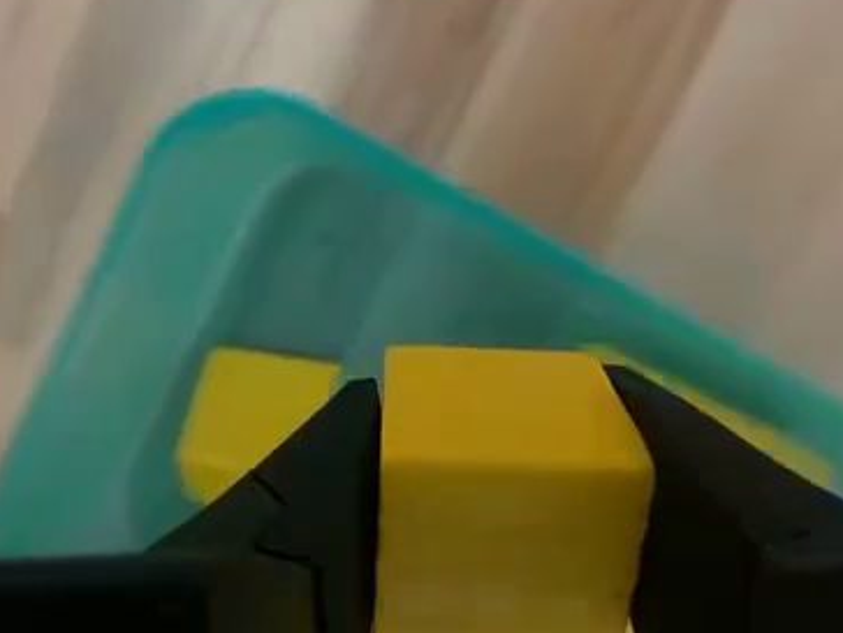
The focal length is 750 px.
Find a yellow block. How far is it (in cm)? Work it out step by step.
Position in the image: (519, 478)
Opposite edges: (381, 505), (647, 516)
Size in the image = √((647 − 381)² + (516 − 505)²) = 266 px
True size ≈ 2.9 cm
Depth = focal length × true size ÷ size in the image = 750 × 2.9 ÷ 266 = 8.2 cm
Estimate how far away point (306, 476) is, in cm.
7.4
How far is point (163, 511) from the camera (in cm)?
18.9
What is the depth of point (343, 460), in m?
0.078
